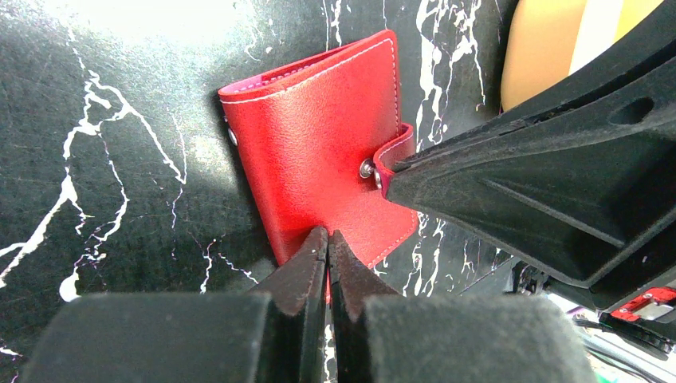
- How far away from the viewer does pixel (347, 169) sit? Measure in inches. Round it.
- The distance between the lens and pixel (347, 169) is 6 inches.
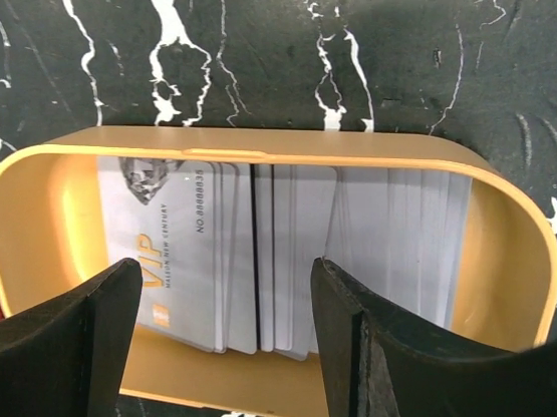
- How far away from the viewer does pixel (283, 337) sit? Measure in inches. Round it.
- The distance between the lens and pixel (283, 337) is 7 inches.
